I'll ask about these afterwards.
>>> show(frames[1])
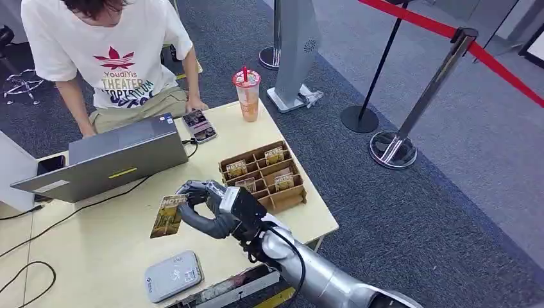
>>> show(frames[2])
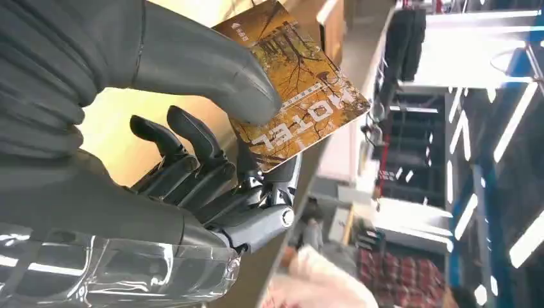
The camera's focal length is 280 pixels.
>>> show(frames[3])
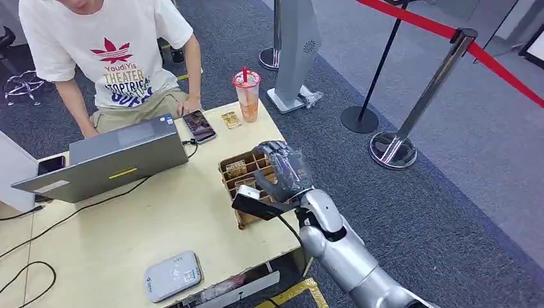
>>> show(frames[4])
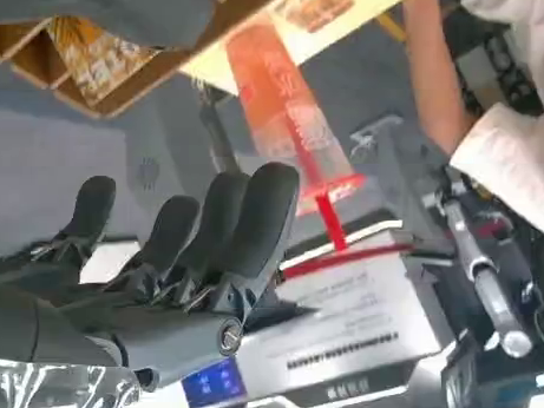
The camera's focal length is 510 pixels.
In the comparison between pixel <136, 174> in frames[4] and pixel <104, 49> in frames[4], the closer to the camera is pixel <104, 49> in frames[4].
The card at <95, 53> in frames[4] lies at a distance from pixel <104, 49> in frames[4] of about 6 mm.
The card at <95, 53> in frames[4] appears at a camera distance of 245 mm.
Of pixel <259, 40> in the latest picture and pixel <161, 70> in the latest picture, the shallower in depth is pixel <161, 70> in the latest picture.
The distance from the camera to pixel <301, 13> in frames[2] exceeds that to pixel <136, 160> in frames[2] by 224 mm.
